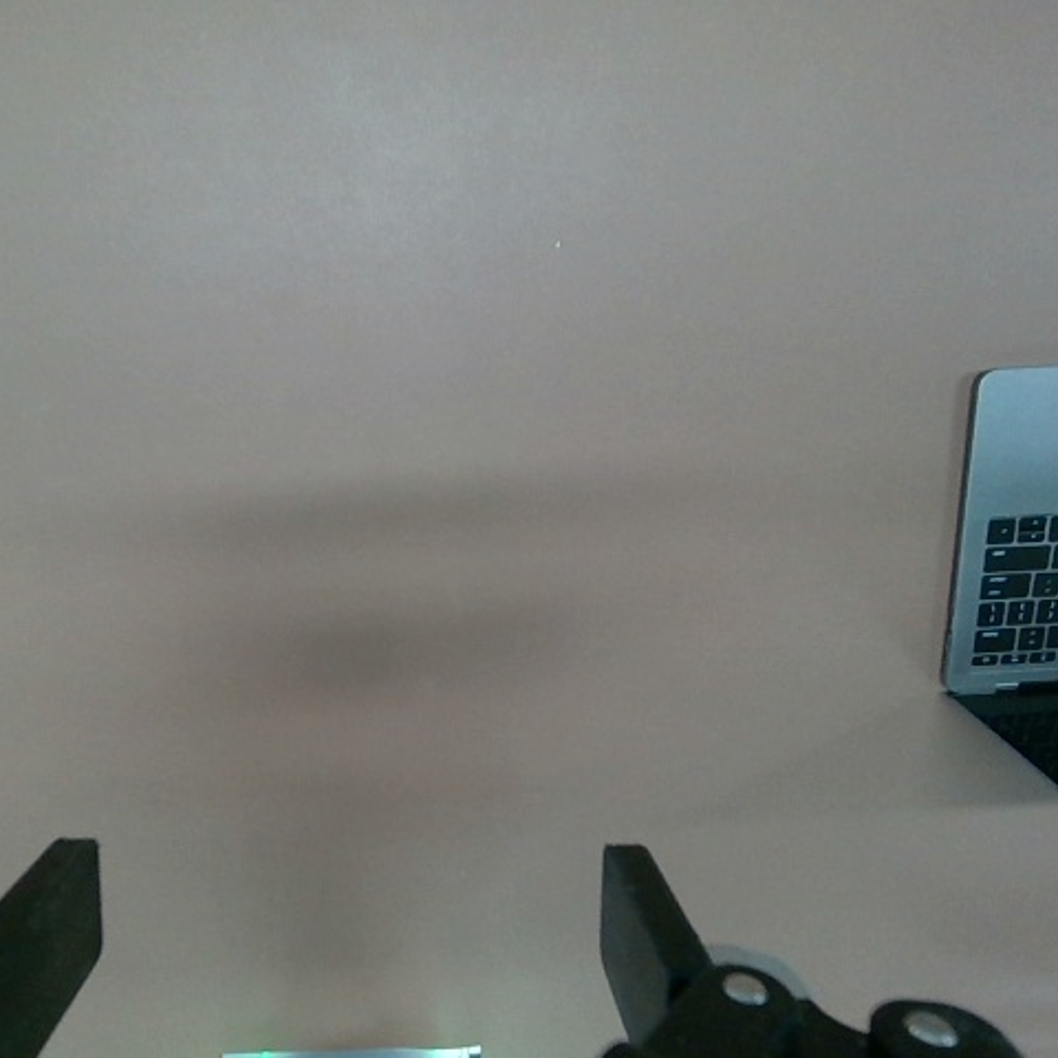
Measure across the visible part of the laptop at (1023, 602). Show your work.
True size ≈ 23.0 cm
Edges: (1023, 369), (1023, 754)
Apparent size = 754 - 369 = 385 px
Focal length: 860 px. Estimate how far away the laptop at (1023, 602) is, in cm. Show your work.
Depth = focal length × true size / apparent size = 860 × 23.0 / 385 = 51.4 cm
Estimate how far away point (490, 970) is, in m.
0.614
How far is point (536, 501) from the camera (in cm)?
52.3
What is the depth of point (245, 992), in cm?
61.7
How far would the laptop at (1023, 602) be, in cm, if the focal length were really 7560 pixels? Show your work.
Depth = focal length × true size / apparent size = 7560 × 23.0 / 385 = 451.6 cm
